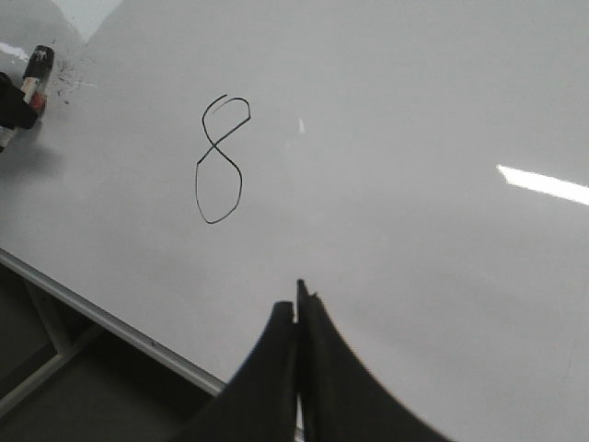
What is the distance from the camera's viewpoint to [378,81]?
0.385 m

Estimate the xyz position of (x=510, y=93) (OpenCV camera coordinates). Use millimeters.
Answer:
(162, -86, 338)

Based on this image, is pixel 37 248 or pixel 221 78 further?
pixel 37 248

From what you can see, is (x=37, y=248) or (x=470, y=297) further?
(x=37, y=248)

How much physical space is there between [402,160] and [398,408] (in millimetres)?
323

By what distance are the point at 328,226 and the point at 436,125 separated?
0.126m

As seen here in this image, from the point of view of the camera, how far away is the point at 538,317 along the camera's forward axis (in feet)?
1.090

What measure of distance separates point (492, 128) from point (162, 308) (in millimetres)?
376

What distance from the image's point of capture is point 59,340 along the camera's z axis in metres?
1.184

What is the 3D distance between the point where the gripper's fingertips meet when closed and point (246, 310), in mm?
348

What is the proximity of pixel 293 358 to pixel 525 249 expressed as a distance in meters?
0.302

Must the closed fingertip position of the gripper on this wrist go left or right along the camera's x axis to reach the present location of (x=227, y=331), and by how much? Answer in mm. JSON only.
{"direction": "left", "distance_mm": 68}

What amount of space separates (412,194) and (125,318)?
0.359 metres

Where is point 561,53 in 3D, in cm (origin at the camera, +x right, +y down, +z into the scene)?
(19.0, -11.0, 32.2)

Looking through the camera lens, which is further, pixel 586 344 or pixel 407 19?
pixel 407 19

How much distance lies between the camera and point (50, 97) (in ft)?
1.896

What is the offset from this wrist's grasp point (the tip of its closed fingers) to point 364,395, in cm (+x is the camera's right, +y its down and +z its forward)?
(0.9, -0.3, -4.4)

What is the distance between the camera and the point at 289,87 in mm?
426

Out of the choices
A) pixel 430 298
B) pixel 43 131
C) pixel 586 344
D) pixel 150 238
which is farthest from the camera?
pixel 43 131

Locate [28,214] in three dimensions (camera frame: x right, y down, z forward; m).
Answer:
(-0.346, 0.005, 0.602)

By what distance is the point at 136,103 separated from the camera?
51.4 centimetres

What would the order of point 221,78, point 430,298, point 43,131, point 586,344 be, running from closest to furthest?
point 586,344 < point 430,298 < point 221,78 < point 43,131

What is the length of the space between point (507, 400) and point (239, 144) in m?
0.319

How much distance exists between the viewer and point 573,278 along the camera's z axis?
0.321 m

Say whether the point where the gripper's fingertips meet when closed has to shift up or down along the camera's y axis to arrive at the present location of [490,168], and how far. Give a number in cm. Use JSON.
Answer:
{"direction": "up", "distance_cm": 6.3}

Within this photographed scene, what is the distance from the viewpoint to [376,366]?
0.393 m

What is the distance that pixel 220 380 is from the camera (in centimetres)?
47.0
